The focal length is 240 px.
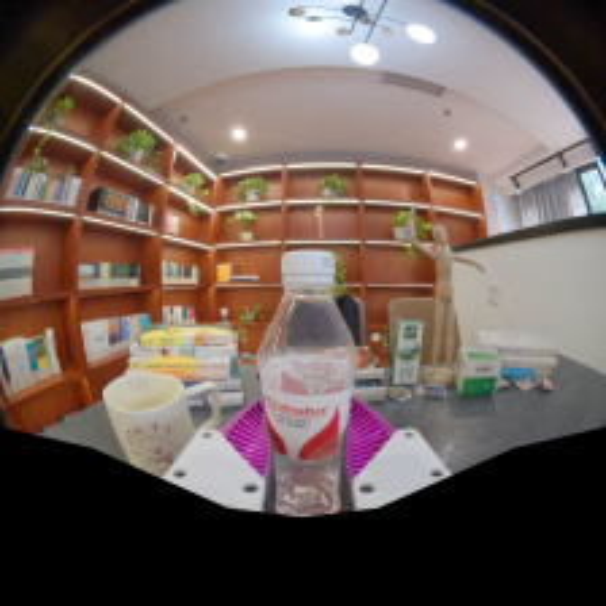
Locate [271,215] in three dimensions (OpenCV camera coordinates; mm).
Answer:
(-352, -958, 2471)

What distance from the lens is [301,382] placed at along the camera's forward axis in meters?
0.099

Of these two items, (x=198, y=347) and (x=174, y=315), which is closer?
(x=198, y=347)

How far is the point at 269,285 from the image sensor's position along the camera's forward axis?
245.9 cm

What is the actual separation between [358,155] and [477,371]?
258.8cm

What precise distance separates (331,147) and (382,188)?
731mm

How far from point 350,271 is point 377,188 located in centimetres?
102.4

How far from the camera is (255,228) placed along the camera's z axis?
2498 millimetres

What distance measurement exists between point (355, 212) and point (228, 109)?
1680 millimetres

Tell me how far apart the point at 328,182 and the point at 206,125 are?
138.2cm

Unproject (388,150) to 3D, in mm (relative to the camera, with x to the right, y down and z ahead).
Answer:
(919, -1656, 2064)

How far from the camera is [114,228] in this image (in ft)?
3.735

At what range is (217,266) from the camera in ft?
8.112

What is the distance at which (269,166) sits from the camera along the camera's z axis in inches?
89.05

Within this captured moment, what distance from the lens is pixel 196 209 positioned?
2.006 meters

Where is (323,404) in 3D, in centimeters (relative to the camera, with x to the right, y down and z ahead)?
(0.9, 4.6, 10.0)

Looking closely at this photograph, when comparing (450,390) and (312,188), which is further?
(312,188)

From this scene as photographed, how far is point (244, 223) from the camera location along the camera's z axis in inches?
95.10

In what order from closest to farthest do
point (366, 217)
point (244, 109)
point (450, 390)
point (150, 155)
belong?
point (450, 390)
point (150, 155)
point (244, 109)
point (366, 217)

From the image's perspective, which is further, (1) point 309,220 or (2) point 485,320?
(1) point 309,220

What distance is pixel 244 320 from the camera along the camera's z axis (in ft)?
8.255

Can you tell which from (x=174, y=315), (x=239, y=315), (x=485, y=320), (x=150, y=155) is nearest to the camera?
(x=485, y=320)

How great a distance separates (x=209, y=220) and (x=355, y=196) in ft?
5.463
